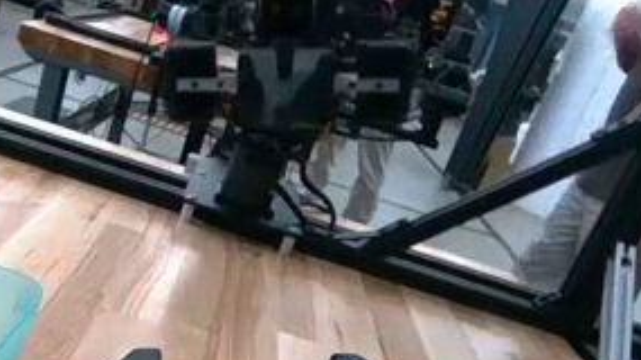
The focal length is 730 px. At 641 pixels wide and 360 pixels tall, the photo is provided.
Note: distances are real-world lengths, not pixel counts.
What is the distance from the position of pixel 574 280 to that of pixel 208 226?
0.384m

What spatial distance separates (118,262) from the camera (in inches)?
22.95

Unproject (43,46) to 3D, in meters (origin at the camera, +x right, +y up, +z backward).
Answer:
(-0.665, 0.324, -1.711)

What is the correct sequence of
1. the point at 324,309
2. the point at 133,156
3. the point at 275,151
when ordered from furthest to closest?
the point at 133,156 > the point at 275,151 > the point at 324,309

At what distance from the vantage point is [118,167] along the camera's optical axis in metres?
0.798

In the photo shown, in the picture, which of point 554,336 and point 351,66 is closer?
point 351,66

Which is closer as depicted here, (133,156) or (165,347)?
(165,347)

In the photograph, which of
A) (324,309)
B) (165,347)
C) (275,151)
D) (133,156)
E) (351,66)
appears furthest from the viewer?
(133,156)

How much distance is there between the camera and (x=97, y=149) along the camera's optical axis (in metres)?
0.808

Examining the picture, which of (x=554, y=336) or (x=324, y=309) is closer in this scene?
(x=324, y=309)

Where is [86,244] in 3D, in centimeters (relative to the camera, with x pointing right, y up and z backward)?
(-19.7, -5.3, -59.2)

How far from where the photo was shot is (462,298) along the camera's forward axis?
2.632 ft

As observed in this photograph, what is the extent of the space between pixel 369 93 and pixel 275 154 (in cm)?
18.7

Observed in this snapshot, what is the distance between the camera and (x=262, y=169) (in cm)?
74.8

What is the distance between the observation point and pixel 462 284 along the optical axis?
80.3 centimetres

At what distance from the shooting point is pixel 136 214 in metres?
0.711

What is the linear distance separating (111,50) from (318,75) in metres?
1.300

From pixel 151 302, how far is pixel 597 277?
0.484 meters

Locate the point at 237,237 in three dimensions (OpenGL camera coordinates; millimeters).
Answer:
(-87, -59, -749)

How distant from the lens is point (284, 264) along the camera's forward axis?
724 millimetres

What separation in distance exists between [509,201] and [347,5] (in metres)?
0.279

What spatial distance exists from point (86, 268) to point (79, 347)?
129 millimetres

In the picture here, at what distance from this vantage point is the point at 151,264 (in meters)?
0.603
